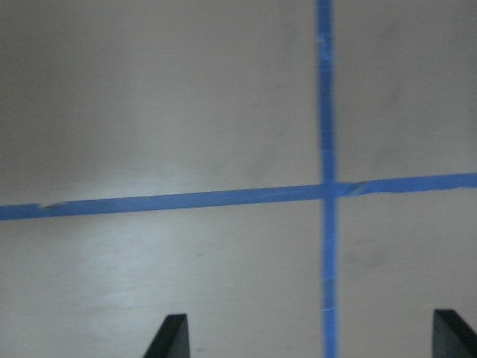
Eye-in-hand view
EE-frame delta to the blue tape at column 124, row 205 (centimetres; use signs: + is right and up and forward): [-11.5, 2.8, 10.8]
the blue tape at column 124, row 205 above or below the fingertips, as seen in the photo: above
